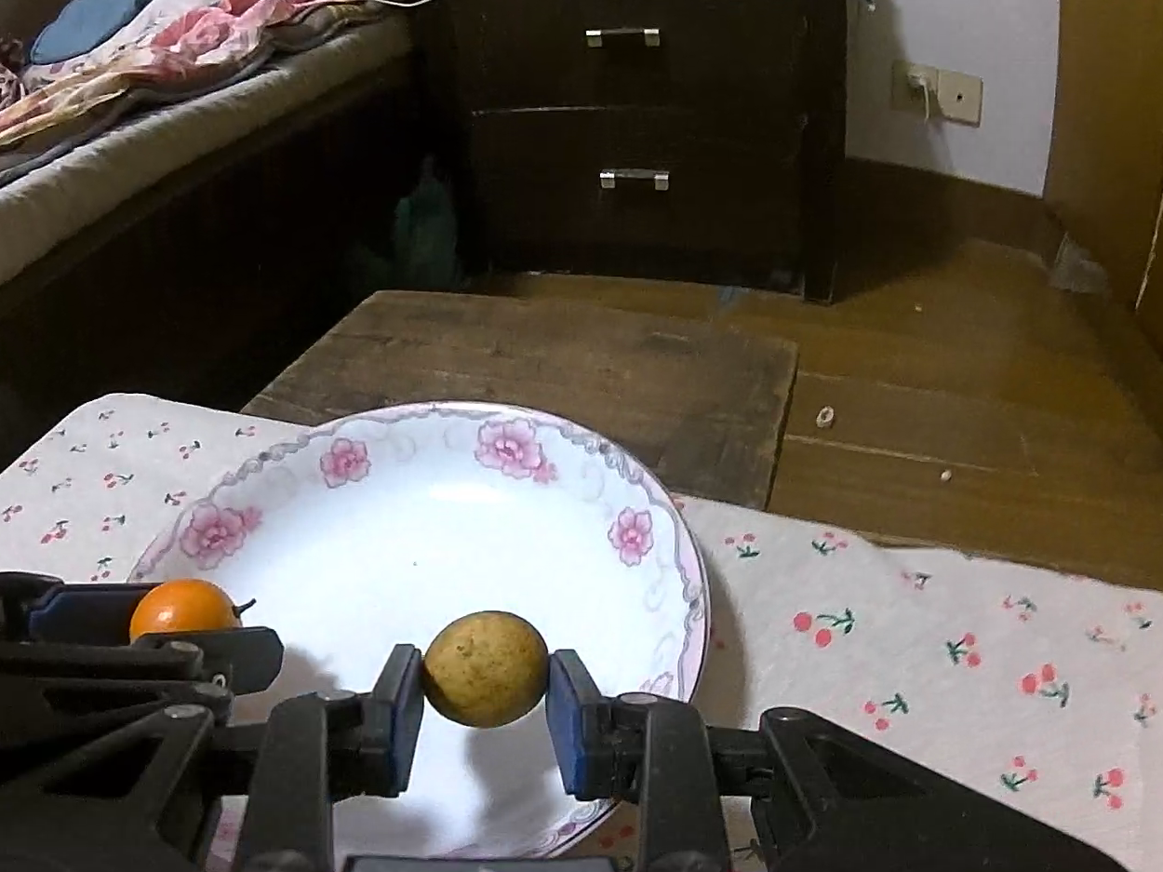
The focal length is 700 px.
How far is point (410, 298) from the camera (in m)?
0.44
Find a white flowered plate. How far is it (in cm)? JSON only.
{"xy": [382, 526], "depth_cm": 25.6}
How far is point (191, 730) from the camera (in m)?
0.08
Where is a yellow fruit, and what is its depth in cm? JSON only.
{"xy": [486, 661], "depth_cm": 13.6}
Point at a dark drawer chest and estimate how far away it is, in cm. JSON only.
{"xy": [641, 106], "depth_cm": 76.1}
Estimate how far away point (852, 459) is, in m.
0.63
